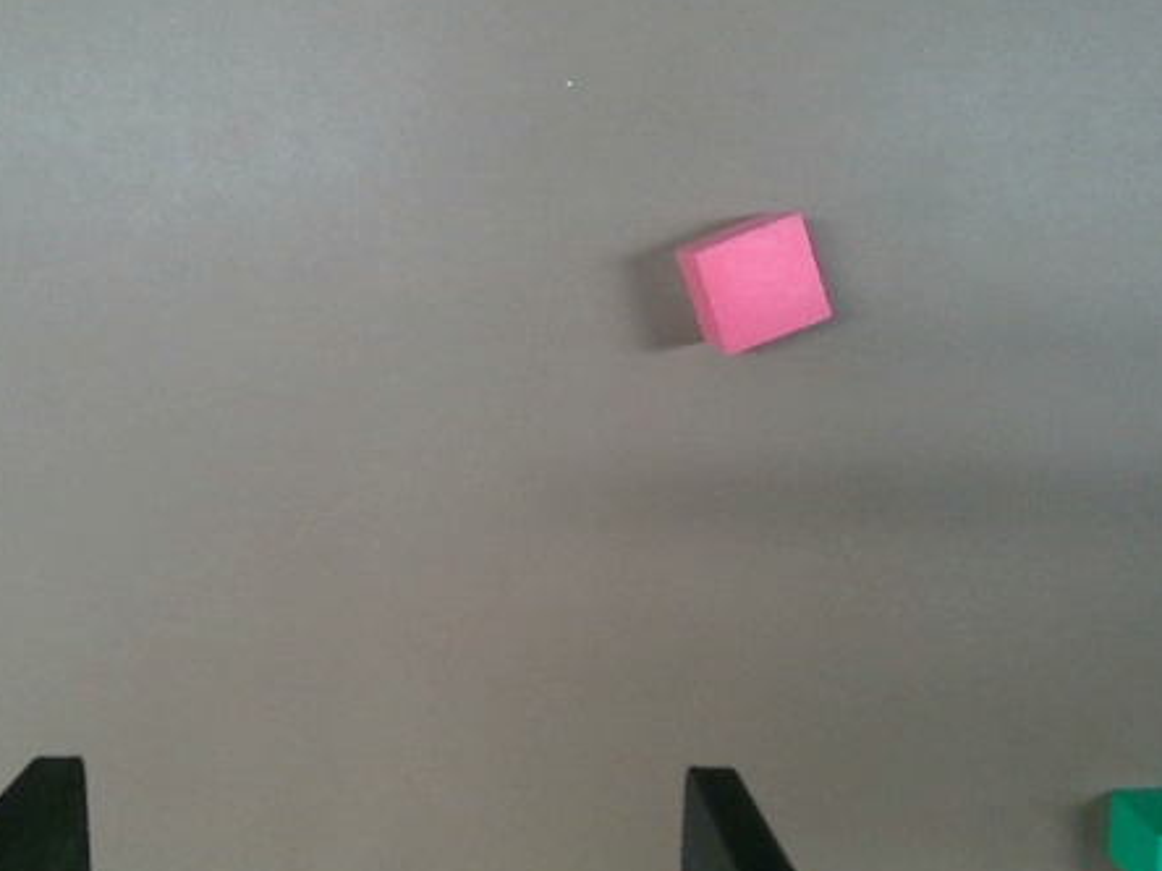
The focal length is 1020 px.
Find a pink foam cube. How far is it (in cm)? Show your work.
Pixel: (752, 273)
Endpoints: (694, 302), (814, 262)
Size in the image = sqrt((814 - 694)^2 + (302 - 262)^2) = 126 px
Real size: about 6.5 cm
Distance from the camera = focal length * real size / size in the image = 1020 * 6.5 / 126 = 52.6 cm
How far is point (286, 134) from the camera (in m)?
0.598
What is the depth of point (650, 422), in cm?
62.5
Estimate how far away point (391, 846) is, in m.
0.702
